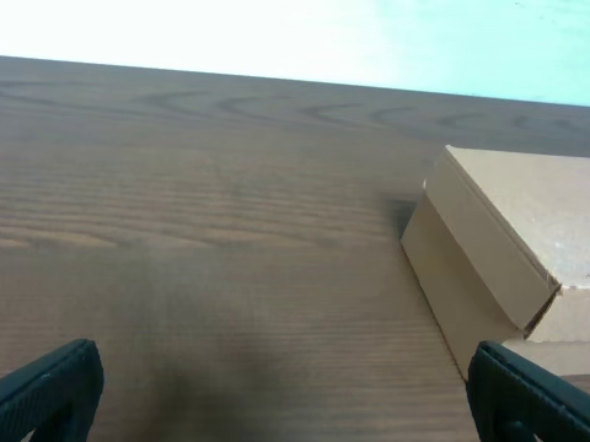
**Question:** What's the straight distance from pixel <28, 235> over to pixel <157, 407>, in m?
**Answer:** 0.175 metres

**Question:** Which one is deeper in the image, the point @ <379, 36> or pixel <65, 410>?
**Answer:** The point @ <379, 36>

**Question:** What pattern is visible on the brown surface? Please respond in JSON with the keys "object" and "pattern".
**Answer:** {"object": "brown surface", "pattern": "wood grain"}

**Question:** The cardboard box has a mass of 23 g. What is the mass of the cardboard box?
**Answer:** 23 g

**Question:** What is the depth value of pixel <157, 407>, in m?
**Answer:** 0.221 metres

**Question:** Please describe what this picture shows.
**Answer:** The picture shows a tan cardboard box at the right side of a dark brown wooden surface, with two black gripper fingers at the lower corners and a bright, pale area beyond the far edge.

